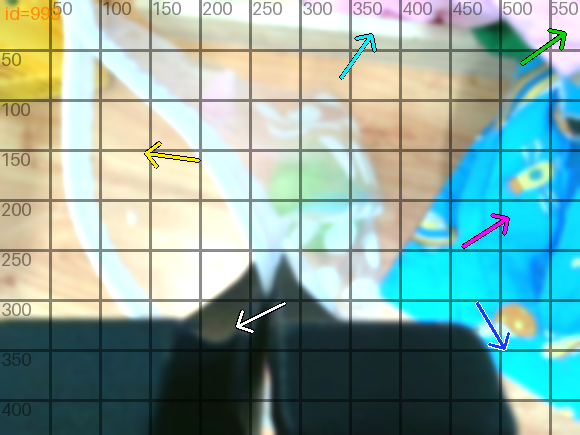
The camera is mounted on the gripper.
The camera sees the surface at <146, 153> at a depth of 0.394 metres.
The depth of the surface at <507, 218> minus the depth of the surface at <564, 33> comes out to 0.170 metres.
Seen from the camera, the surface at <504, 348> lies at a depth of 0.324 metres.
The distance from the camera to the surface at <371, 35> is 0.311 metres.
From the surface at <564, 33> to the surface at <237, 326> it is 0.155 metres.
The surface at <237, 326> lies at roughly 0.074 metres from the camera.
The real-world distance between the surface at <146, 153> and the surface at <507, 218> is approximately 0.367 metres.
